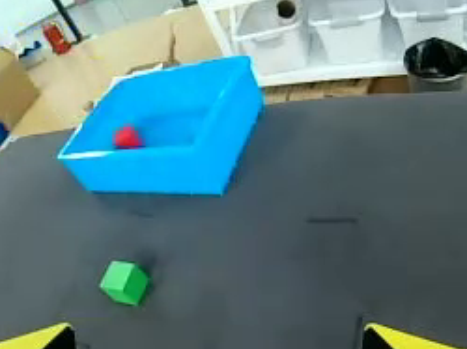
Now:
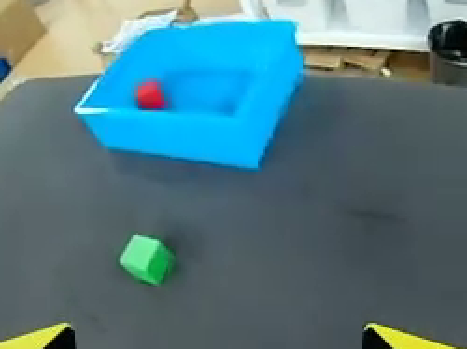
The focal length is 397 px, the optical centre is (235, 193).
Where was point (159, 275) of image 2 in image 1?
[137, 296]
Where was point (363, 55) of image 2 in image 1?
[345, 86]
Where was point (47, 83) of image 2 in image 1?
[36, 138]
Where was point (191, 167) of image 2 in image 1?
[165, 198]
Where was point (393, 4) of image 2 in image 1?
[367, 32]
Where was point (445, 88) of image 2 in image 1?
[400, 95]
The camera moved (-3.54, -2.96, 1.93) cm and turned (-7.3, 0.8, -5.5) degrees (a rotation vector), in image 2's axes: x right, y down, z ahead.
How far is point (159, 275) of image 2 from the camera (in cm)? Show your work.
Same point in image 1: (137, 296)
Lens distortion: too large to triangulate
Depth: about 33.6 cm
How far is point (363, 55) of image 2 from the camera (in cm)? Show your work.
Same point in image 1: (345, 86)
Lens distortion: too large to triangulate
Depth: about 149.6 cm
